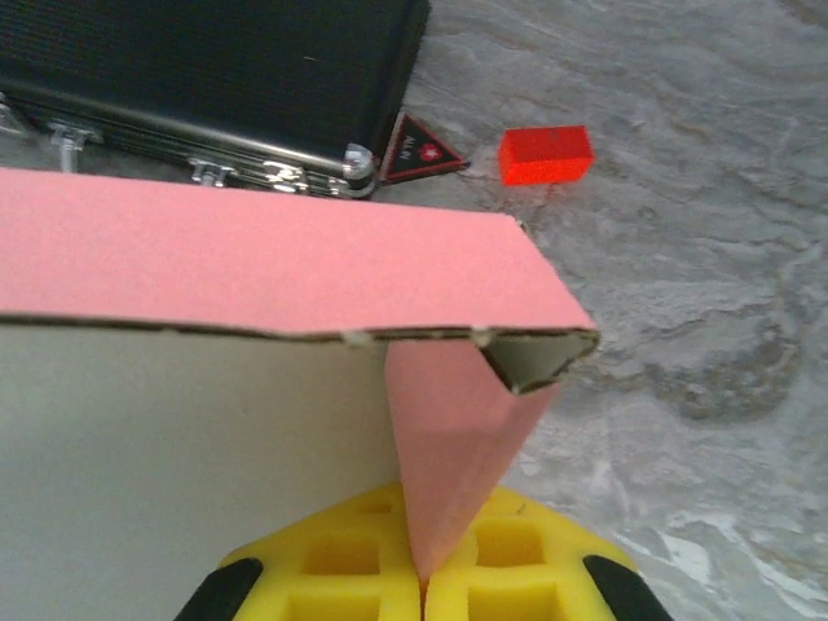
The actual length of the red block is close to 6.7 cm.
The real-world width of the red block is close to 4.0 cm.
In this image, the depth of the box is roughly 5.6 cm.
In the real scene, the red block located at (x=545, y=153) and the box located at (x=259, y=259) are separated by 33.3 cm, point to point.
